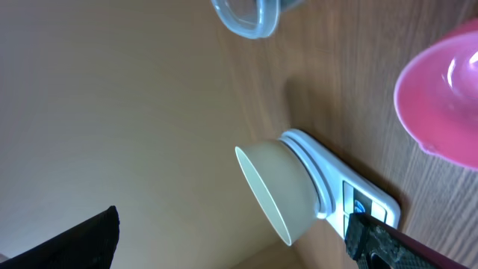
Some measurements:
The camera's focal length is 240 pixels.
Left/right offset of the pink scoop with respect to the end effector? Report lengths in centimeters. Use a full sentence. The lateral shift required before the jaws line up with the pink scoop is 11.4 cm right.
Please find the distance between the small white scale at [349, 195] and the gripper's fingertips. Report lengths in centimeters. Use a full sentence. From the fingertips, the distance to the small white scale comes to 23.9 cm.
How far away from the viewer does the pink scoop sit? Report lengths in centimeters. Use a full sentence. As far as I can tell, the pink scoop is 13.6 cm from the camera.
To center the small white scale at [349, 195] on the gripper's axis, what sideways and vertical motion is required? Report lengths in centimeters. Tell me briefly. You'd move 13.4 cm right and 11.5 cm down.
